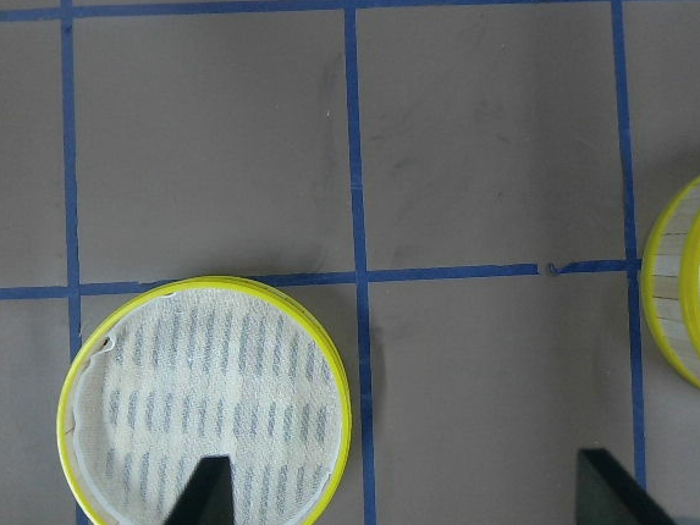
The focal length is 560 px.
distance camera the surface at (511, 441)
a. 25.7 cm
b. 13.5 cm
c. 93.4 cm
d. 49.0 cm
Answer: d
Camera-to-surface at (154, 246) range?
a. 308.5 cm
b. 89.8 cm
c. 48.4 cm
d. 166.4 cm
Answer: c
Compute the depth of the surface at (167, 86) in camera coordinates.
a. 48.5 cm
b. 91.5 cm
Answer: a
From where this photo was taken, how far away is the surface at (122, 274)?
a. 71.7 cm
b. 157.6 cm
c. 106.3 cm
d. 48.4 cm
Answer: d
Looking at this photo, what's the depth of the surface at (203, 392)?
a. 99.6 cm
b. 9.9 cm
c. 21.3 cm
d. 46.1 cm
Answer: d
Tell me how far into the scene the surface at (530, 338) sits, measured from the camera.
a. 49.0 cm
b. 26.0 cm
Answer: a
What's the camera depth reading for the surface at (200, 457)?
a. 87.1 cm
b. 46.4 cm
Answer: b
